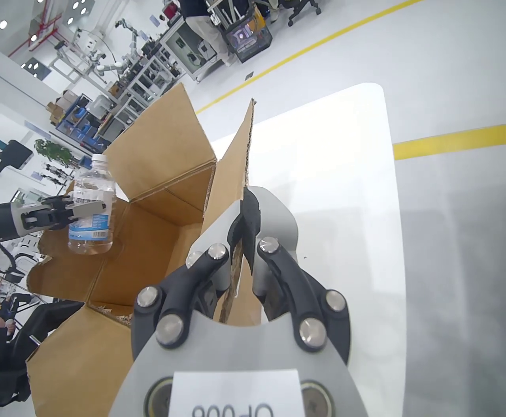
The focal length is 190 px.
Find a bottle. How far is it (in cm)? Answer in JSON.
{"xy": [90, 235], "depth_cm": 31.4}
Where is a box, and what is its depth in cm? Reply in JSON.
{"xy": [162, 161], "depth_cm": 33.8}
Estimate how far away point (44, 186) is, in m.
5.139
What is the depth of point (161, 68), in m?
4.499
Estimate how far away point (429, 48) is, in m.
1.001
